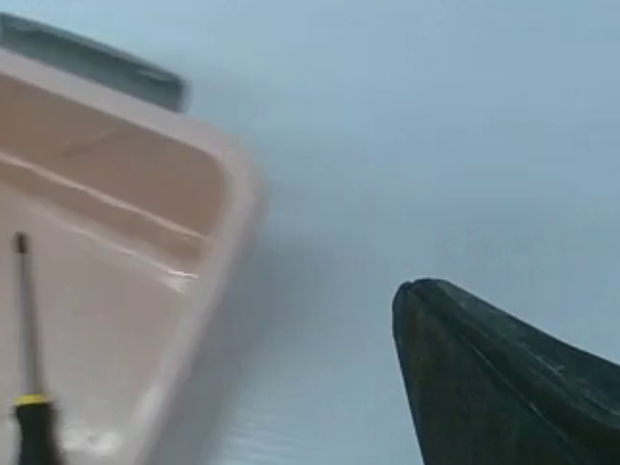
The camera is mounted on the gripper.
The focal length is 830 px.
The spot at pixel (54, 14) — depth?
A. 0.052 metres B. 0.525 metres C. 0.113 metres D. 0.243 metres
B
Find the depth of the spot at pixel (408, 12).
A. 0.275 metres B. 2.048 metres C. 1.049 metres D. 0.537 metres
D
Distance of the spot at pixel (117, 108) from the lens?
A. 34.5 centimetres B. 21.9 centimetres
A
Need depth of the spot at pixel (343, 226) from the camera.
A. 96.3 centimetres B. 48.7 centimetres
B
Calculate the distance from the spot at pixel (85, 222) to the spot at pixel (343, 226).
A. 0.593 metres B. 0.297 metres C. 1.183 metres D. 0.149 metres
D
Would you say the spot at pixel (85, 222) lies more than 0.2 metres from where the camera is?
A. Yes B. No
A
